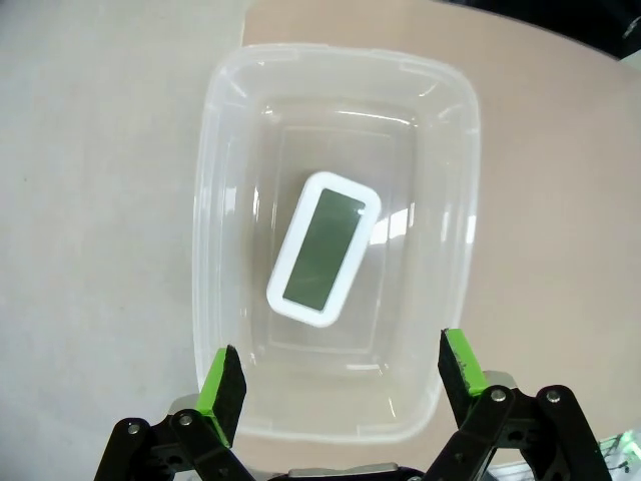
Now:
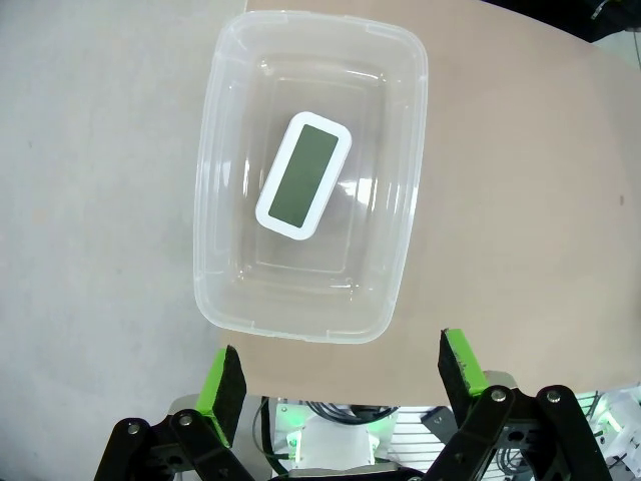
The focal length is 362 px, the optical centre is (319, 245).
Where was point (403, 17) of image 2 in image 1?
[432, 45]
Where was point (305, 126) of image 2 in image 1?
[325, 191]
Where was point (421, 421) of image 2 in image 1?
hidden
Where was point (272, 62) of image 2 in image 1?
[279, 107]
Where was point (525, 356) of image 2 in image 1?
hidden
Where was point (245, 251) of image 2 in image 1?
[257, 331]
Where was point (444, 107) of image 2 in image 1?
[484, 154]
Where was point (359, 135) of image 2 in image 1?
[387, 195]
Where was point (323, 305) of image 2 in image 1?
[347, 386]
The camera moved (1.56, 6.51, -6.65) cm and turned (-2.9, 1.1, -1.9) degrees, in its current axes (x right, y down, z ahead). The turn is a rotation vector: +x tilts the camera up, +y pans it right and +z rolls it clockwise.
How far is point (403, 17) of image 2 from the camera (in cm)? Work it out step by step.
Match in image 1: (432, 45)
Lens distortion: too large to triangulate
Depth by eye ≈ 39.2 cm
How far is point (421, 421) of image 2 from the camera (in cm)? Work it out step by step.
Match in image 1: hidden, so can't triangulate
Depth by eye ≈ 69.6 cm
